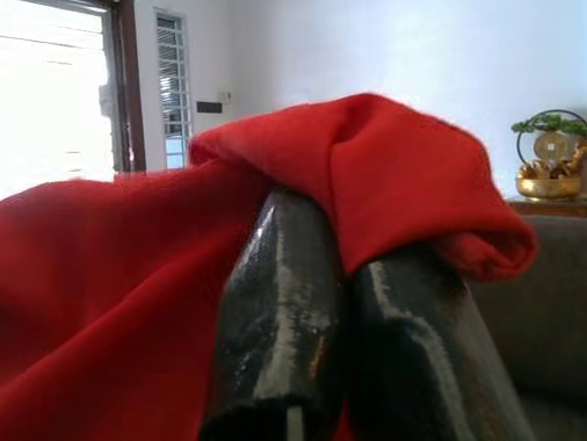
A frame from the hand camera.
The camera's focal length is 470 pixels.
Give the depth of the spot at <106, 327> relative to the camera.
Answer:
8.5 centimetres.
Estimate, in the real 3D scene, the distance from the spot at <311, 226> to the spot at <223, 299>.
Answer:
1.5 centimetres.
Which object has the greater depth, the spot at <223, 299> or the spot at <226, 204>?
Answer:
The spot at <226, 204>.
Distance of the spot at <249, 172> from the lens?
Answer:
8.9 centimetres.
how much further back is the spot at <127, 237> compared to the spot at <311, 226>
Answer:
3.3 centimetres.
Can you measure the spot at <106, 327> to the spot at <127, 237>?
Answer:
2.0 centimetres.
I'd like the distance from the camera to the spot at <339, 141>.
Answer:
7.5 centimetres.
How far is the spot at <339, 141> away from the spot at <226, 204>?
Answer:
2.9 centimetres.
